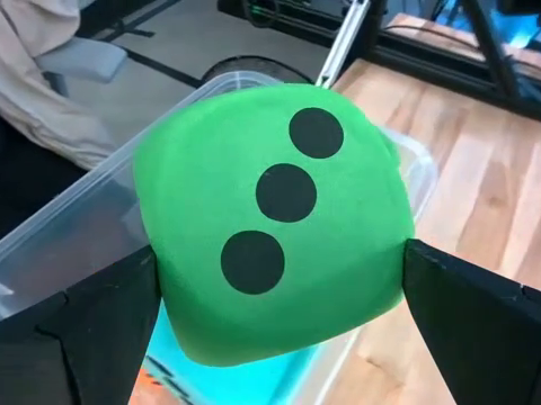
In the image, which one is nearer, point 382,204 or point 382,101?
point 382,204

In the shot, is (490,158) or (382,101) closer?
(490,158)

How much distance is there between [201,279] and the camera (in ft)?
0.319

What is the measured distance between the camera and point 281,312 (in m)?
0.100

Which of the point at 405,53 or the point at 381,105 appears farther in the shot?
the point at 405,53

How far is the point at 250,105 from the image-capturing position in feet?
0.353

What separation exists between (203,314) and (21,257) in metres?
0.168

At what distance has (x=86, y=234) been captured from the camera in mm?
240

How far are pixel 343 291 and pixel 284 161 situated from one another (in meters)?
0.040

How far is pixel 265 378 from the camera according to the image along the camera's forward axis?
0.172 metres

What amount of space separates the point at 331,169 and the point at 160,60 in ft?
7.013

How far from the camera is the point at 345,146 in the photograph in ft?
0.360

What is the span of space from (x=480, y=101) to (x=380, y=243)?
0.536 metres

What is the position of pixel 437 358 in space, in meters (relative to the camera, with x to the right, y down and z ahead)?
(0.041, 0.038, 0.091)

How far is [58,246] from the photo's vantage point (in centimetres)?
22.5

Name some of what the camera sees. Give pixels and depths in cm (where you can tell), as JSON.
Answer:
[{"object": "clear plastic bin", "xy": [54, 243]}, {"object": "bright green die", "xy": [274, 235], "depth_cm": 10.1}]

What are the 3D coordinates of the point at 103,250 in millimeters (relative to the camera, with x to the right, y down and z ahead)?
(-121, 35, 260)

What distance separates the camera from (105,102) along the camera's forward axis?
1.757 meters
